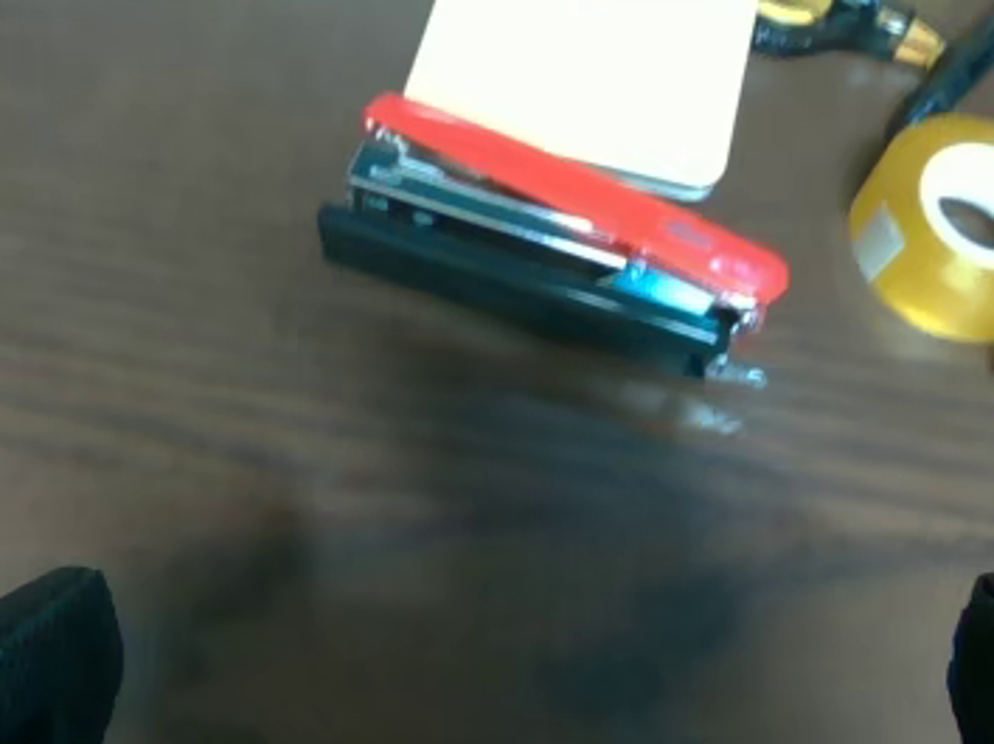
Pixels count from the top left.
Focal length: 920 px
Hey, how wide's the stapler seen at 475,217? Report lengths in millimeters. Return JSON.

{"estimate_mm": 38}

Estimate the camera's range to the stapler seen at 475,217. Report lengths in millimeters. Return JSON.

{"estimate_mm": 200}

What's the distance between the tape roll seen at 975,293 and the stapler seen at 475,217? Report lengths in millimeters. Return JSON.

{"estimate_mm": 116}

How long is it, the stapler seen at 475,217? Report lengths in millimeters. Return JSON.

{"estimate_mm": 96}

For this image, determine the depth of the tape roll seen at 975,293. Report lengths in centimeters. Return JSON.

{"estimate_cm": 20.8}

